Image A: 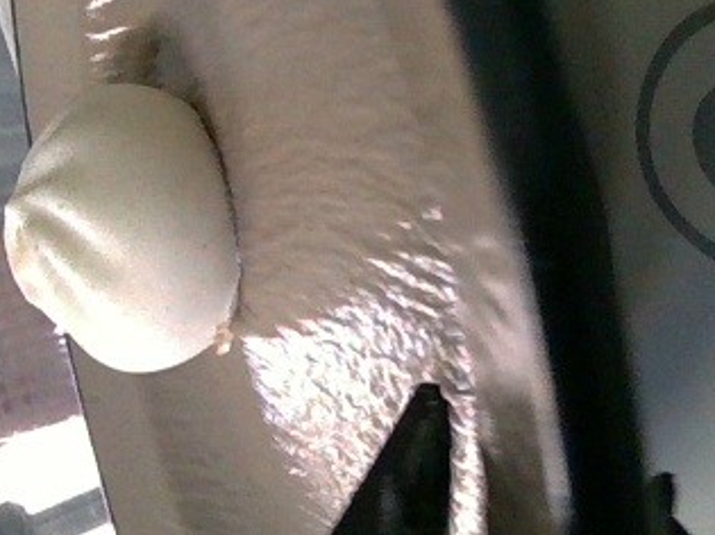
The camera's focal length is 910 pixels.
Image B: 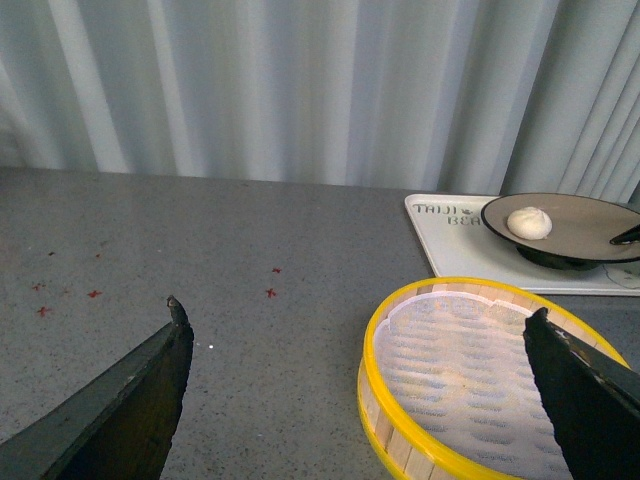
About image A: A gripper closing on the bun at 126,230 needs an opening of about 1.5 inches.
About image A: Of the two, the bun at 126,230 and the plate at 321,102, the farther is the bun.
